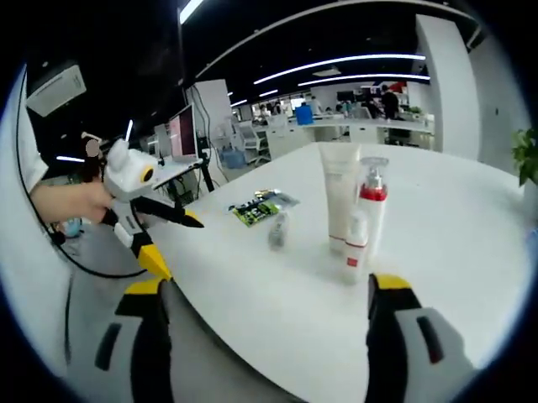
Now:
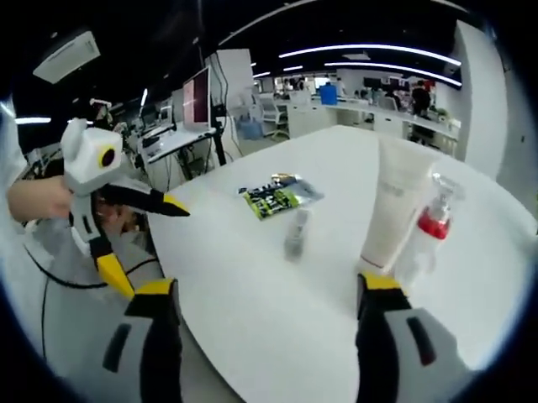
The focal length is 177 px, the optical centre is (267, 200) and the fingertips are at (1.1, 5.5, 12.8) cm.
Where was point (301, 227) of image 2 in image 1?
[280, 224]
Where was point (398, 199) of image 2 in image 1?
[338, 182]
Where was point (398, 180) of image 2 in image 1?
[336, 169]
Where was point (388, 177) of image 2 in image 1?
[328, 168]
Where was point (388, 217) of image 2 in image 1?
[337, 198]
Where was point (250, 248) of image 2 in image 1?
[242, 248]
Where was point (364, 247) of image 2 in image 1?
[329, 228]
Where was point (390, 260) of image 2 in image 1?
[350, 233]
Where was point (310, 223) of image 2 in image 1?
[287, 221]
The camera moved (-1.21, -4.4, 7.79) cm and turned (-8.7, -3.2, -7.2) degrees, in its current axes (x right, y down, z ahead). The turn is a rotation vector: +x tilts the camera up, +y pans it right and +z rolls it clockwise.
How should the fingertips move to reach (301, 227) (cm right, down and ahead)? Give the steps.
In image 1: (280, 224)
Lens distortion: small
With the camera's turn undone = (280, 224) rotated by (8.7, 3.2, 7.2) degrees = (288, 199)
Parallax in y = 199 - 227 = -28 px
Pixels from centre = 199 - 200 = -1 px
Depth = (focal length * move down - pixels from centre * move ahead) / parallax = (177 * (-4.4) - (-1) * 7.79) / (-28) = (-778.8 - (-7.79)) / (-28) = -771.01 / (-28) = 27.5 cm
Right of the camera: about 5.4 cm
Down from the camera: about 4.3 cm
Offset = (right, down, depth) - fingertips = (5.4, 4.3, 27.5) - (1.1, 5.5, 12.8) = (4.3, -1.2, 14.7) cm
Between the fingers? no
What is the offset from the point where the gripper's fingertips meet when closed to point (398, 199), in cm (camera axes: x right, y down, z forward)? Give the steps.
In image 1: (338, 182)
Lens distortion: too large to triangulate
Depth by eye: about 14.0 cm
Right of the camera: about 13.0 cm
Down from the camera: about -0.1 cm
Offset = (right, down, depth) - fingertips = (13.0, -0.1, 14.0) - (1.1, 5.5, 12.8) = (11.9, -5.6, 1.2) cm
Between the fingers? no
